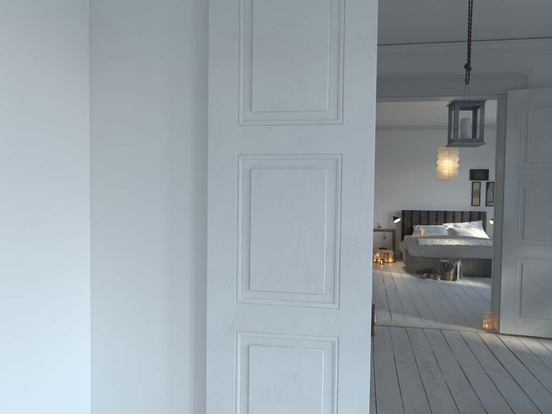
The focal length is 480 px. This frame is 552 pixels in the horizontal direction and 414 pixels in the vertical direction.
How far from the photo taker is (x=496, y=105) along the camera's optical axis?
25.3ft

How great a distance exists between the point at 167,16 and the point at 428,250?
22.6 ft

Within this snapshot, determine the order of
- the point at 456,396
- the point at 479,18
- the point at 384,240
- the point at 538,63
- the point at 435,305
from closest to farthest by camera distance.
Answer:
the point at 456,396 < the point at 479,18 < the point at 538,63 < the point at 435,305 < the point at 384,240

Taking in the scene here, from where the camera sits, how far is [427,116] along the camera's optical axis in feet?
28.9

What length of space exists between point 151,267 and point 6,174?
2.29ft

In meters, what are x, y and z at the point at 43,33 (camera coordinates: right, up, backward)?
(-0.88, 0.69, -1.80)

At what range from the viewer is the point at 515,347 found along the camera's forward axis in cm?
424

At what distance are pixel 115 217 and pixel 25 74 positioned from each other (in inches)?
26.8

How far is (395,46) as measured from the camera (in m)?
4.66

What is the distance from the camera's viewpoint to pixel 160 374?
2.10 metres

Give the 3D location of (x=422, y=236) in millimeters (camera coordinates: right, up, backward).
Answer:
(2772, -390, -9054)

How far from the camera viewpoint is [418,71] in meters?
4.74

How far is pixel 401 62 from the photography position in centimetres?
476

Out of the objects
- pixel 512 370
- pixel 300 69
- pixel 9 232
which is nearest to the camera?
pixel 9 232

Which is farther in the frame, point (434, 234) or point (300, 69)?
point (434, 234)

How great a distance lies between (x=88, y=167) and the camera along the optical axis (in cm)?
211

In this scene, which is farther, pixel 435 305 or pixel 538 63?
pixel 435 305

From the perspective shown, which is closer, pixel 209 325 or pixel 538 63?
pixel 209 325

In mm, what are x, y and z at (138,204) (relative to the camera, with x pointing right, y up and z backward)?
(-600, 51, -2091)

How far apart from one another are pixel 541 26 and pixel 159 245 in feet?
12.8

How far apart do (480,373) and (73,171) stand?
3.19 meters

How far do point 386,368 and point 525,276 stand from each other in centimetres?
183

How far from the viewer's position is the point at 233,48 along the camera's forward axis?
191cm
